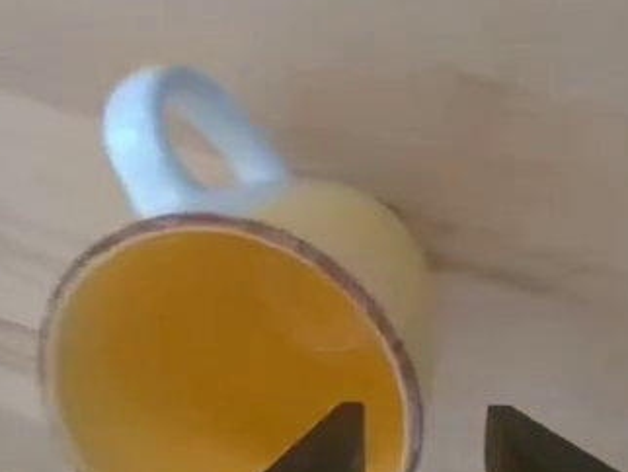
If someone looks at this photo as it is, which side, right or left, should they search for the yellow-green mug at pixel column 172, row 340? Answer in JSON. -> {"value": "left"}
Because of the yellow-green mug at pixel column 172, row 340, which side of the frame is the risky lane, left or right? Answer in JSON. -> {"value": "left"}
